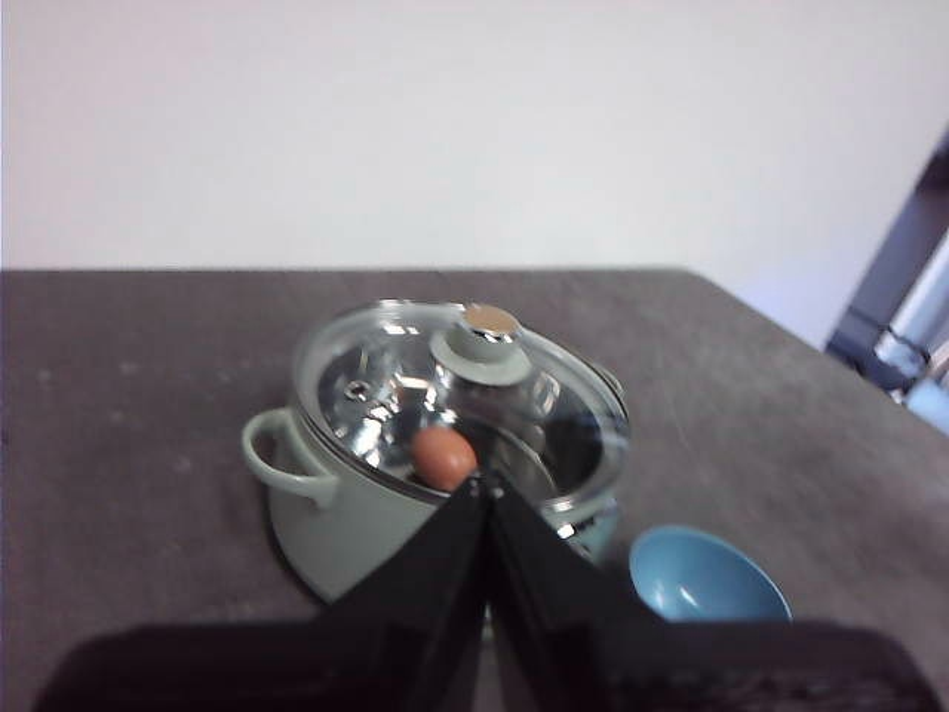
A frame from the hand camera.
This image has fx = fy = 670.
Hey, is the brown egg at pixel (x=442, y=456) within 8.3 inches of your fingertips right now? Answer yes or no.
no

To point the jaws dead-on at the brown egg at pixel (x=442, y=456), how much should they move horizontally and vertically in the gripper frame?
Aligning the claw with the brown egg at pixel (x=442, y=456) in the tool frame takes 3.3 centimetres left and 18.4 centimetres down.

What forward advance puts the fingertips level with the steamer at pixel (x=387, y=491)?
Moving straight along its axis, the tool tip reaches the level of the steamer at pixel (x=387, y=491) after 20.8 centimetres.

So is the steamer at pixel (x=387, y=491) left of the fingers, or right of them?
With respect to the fingers, the steamer at pixel (x=387, y=491) is located on the left.

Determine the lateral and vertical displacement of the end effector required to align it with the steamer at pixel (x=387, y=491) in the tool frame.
The sideways and vertical offset from the gripper's axis to the steamer at pixel (x=387, y=491) is 5.4 centimetres left and 12.9 centimetres down.

